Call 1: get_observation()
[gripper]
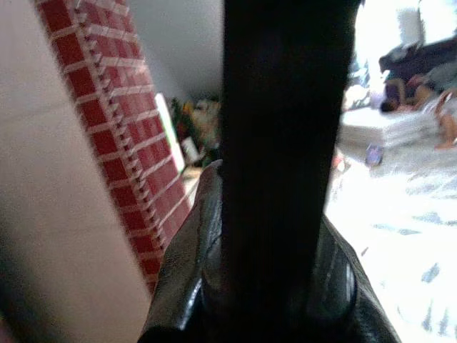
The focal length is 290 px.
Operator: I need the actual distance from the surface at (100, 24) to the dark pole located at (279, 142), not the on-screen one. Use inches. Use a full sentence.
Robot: The dark pole located at (279, 142) lies at a distance from the surface at (100, 24) of about 20.8 in.
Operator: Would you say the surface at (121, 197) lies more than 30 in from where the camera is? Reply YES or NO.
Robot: NO
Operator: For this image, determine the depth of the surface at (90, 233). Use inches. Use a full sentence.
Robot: The distance between the lens and the surface at (90, 233) is 22.9 in.
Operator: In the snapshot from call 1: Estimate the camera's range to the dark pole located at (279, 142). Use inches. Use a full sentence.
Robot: In camera coordinates, the dark pole located at (279, 142) has a depth of 2.0 in.
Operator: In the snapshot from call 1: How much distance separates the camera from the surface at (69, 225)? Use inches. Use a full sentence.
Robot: The depth of the surface at (69, 225) is 23.3 in.
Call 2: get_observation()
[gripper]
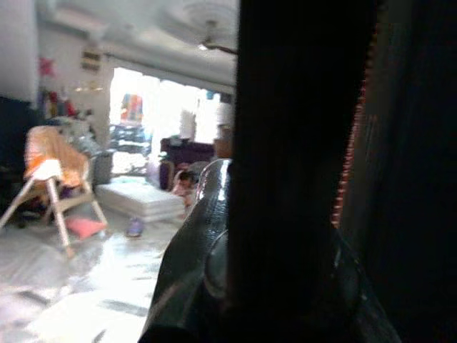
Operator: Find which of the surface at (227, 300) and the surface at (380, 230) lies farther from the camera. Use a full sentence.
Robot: From the camera's viewpoint, the farther of the surface at (227, 300) and the surface at (380, 230) is the surface at (380, 230).
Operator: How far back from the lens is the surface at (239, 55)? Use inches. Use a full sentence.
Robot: The camera sees the surface at (239, 55) at a depth of 2.0 in.
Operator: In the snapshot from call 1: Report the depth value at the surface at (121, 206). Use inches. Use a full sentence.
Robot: The z-distance from the camera to the surface at (121, 206) is 21.1 in.
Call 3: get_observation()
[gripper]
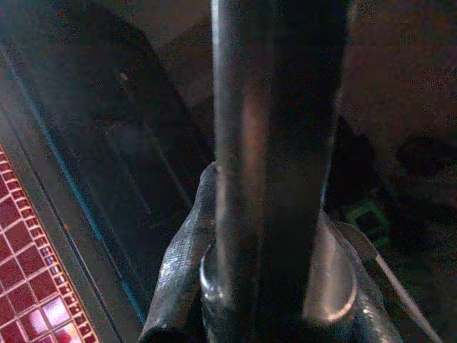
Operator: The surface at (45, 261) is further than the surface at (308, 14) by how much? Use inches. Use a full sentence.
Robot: Relative to the surface at (308, 14), the surface at (45, 261) is further back by 19.6 in.
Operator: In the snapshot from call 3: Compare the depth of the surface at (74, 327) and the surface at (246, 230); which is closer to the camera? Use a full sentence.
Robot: Between the surface at (74, 327) and the surface at (246, 230), the one more in the foreground is the surface at (246, 230).
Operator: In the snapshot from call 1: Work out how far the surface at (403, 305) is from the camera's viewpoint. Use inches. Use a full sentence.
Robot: From the lens, the surface at (403, 305) is about 41.3 in away.
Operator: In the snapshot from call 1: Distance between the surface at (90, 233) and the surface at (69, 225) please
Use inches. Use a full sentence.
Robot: The direct distance between the surface at (90, 233) and the surface at (69, 225) works out to 2.1 in.
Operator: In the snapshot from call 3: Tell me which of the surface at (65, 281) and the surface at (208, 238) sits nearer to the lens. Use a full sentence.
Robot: Looking at the surface at (65, 281) and the surface at (208, 238), what sits nearer the lens is the surface at (208, 238).
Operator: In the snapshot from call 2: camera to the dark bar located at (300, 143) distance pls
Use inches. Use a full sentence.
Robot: Along the camera's viewing axis, the dark bar located at (300, 143) is 2.0 in out.
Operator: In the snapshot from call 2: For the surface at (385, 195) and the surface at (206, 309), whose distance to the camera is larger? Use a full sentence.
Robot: Between the surface at (385, 195) and the surface at (206, 309), the greater distance from the camera belongs to the surface at (385, 195).
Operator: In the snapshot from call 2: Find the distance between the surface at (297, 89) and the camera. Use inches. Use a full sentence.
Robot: The z-distance from the camera to the surface at (297, 89) is 1.9 in.
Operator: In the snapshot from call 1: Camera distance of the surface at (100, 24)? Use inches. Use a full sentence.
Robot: The camera depth at the surface at (100, 24) is 18.5 in.
